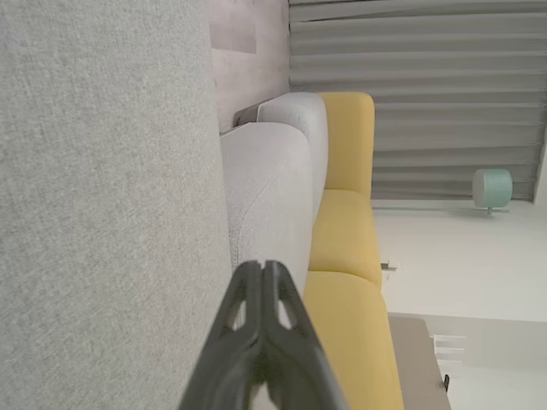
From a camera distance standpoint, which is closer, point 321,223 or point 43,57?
point 43,57

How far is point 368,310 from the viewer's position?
150.7 cm

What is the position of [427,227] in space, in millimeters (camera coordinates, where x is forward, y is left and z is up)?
(3090, -1103, -163)

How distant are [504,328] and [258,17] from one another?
1942 mm

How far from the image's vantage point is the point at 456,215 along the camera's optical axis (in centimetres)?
330.2

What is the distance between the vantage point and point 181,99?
27.5cm

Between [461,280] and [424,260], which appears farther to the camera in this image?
[424,260]

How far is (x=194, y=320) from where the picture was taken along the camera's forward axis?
0.941ft

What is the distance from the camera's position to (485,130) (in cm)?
347.2

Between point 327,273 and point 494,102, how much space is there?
2467mm

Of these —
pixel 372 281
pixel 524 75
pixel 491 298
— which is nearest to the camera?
pixel 372 281

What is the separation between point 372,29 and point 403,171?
3.751 ft

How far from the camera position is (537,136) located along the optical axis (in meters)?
3.439

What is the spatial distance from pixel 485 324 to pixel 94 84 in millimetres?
2131

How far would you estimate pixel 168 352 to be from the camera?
0.244 meters

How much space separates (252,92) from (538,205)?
2.681 meters

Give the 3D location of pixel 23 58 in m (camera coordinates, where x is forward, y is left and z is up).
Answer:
(0.140, 0.082, 0.049)

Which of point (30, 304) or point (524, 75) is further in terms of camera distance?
point (524, 75)

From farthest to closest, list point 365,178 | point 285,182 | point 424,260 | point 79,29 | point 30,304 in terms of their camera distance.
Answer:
point 365,178, point 424,260, point 285,182, point 79,29, point 30,304

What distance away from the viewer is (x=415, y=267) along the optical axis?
2.473 metres

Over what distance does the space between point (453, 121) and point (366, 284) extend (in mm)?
2296

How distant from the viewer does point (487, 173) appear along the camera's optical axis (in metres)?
3.118

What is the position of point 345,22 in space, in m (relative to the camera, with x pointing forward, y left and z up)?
(3.377, -0.541, 1.387)
